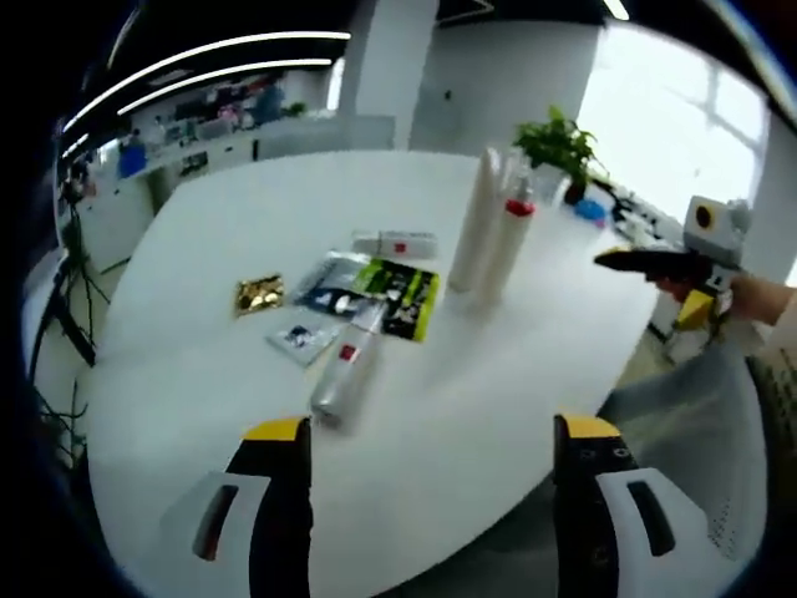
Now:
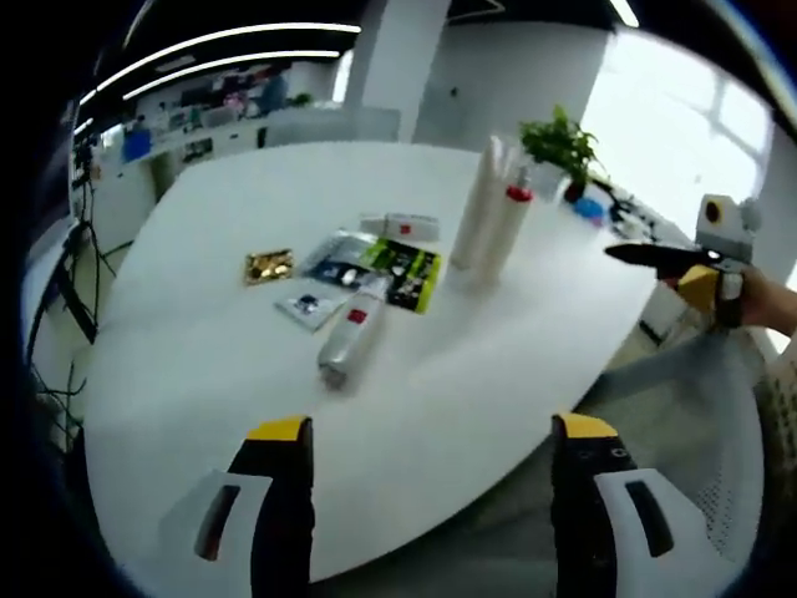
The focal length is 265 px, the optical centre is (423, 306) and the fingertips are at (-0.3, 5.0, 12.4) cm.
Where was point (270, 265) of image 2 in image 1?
[261, 293]
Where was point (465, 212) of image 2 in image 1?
[462, 231]
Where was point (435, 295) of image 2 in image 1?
[433, 321]
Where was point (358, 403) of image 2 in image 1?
[356, 443]
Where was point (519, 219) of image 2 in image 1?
[521, 236]
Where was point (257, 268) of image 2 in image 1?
[247, 297]
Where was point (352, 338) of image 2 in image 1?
[343, 378]
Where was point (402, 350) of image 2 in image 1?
[401, 383]
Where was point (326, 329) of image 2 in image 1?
[319, 366]
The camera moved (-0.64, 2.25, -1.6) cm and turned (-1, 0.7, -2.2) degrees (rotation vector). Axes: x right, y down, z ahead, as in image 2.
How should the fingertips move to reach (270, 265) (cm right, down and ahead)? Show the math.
In image 1: (261, 293)
Lens distortion: too large to triangulate
Depth ≈ 28.4 cm
Right of the camera ≈ -18.8 cm
Down from the camera ≈ -5.0 cm
Offset = (right, down, depth) - fingertips = (-18.8, -5.0, 28.4) - (-0.3, 5.0, 12.4) = (-18.5, -10.0, 16.0) cm
Is that point where the fingertips would close? no
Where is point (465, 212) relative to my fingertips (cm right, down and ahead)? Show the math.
In image 1: (462, 231)
Lens distortion: too large to triangulate
Depth ≈ 26.2 cm
Right of the camera ≈ 4.3 cm
Down from the camera ≈ -9.8 cm
Offset = (right, down, depth) - fingertips = (4.3, -9.8, 26.2) - (-0.3, 5.0, 12.4) = (4.6, -14.8, 13.8) cm
Is that point where the fingertips would close? no
